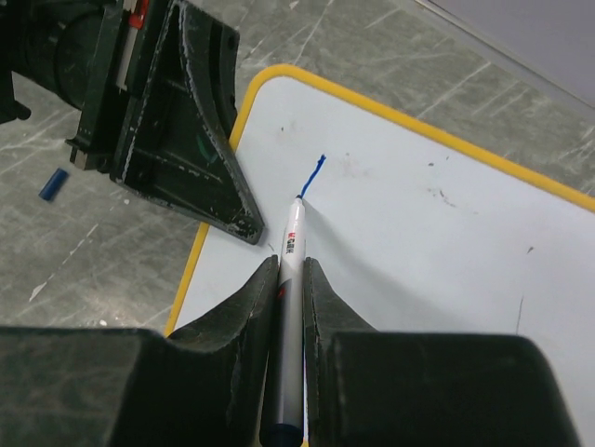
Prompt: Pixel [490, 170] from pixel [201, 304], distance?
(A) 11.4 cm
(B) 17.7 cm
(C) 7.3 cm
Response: B

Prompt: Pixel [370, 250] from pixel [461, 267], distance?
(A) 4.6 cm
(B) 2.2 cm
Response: A

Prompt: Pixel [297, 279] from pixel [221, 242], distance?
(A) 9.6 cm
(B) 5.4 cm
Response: A

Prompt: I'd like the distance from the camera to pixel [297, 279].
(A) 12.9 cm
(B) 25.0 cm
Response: A

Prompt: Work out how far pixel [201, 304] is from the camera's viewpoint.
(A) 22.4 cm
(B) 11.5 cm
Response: A

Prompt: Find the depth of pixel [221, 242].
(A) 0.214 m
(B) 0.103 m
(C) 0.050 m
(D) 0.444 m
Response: A

